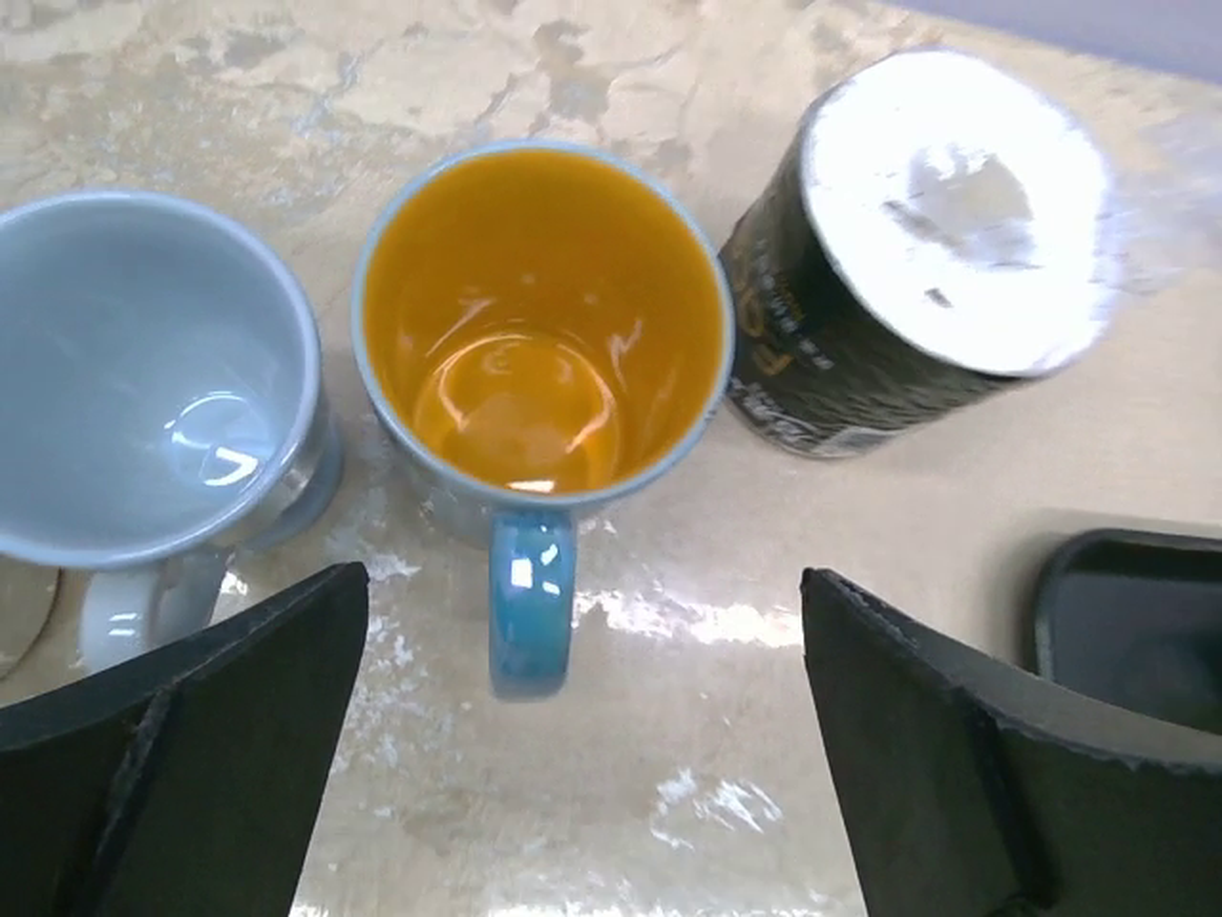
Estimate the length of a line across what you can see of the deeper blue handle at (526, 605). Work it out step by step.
True span: about 1.7 cm
Opposite edges: (491, 605), (571, 605)
Span in pixels = 571 - 491 = 80 px
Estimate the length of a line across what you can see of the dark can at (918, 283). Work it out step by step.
True span: about 9.5 cm
Opposite edges: (836, 88), (969, 403)
Span in pixels = sqrt((969 - 836)^2 + (403 - 88)^2) = 342 px
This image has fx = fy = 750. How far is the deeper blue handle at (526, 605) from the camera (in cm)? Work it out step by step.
Distance = focal length * true span / span in pixels = 750 * 1.7 / 80 = 15.9 cm
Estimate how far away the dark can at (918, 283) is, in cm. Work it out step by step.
Distance = focal length * true span / span in pixels = 750 * 9.5 / 342 = 20.8 cm
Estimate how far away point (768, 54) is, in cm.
33.1
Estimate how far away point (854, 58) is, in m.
0.340
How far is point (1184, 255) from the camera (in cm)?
20.1
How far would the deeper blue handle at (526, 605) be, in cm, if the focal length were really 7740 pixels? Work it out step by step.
Distance = focal length * true span / span in pixels = 7740 * 1.7 / 80 = 164.5 cm
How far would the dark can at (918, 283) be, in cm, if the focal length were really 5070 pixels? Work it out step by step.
Distance = focal length * true span / span in pixels = 5070 * 9.5 / 342 = 140.8 cm
